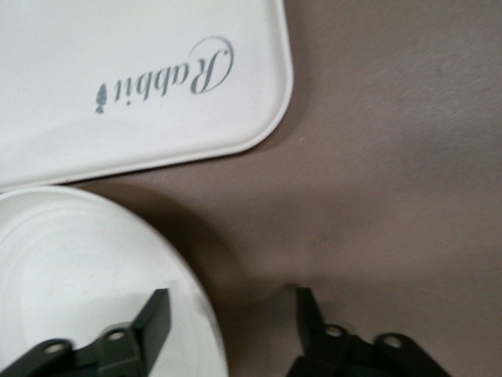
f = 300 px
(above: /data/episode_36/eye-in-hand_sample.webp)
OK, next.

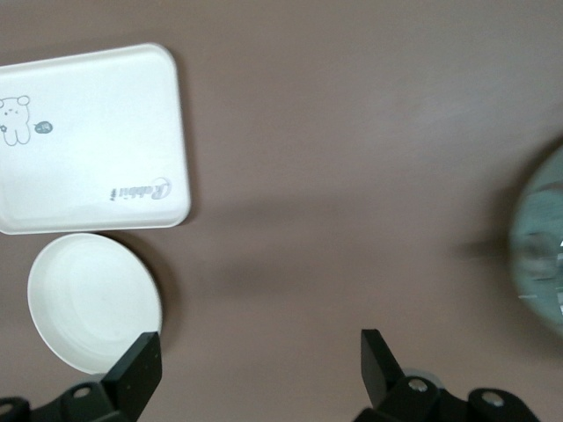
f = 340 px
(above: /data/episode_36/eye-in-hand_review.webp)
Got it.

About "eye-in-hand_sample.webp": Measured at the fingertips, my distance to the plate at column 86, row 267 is 8.6 centimetres.
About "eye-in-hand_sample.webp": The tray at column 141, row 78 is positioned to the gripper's left.
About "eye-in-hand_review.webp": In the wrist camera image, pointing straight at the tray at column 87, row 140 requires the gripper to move up.
